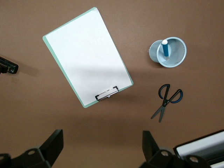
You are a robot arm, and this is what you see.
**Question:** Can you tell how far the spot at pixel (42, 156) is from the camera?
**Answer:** 103 millimeters from the camera.

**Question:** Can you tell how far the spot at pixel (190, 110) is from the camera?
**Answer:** 549 millimeters from the camera.

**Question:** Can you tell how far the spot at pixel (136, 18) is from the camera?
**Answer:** 470 millimeters from the camera.

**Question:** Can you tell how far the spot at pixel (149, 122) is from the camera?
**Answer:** 563 millimeters from the camera.

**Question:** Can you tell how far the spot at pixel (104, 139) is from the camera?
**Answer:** 584 millimeters from the camera.

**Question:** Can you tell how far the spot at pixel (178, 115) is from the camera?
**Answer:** 554 millimeters from the camera.

